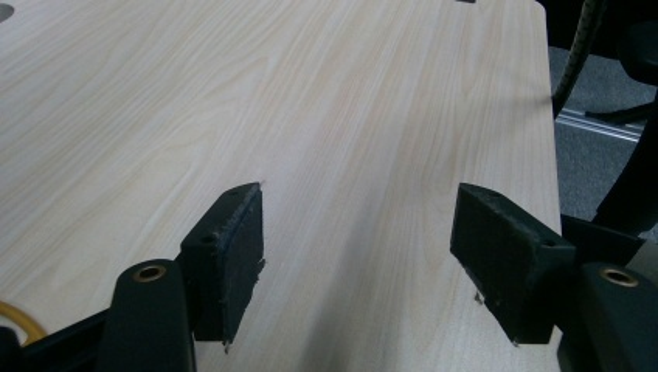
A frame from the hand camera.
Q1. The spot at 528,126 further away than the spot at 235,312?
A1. Yes.

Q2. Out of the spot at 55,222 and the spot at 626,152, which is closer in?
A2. The spot at 55,222, it seems.

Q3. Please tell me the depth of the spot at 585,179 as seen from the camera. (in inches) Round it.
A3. Approximately 44 in.

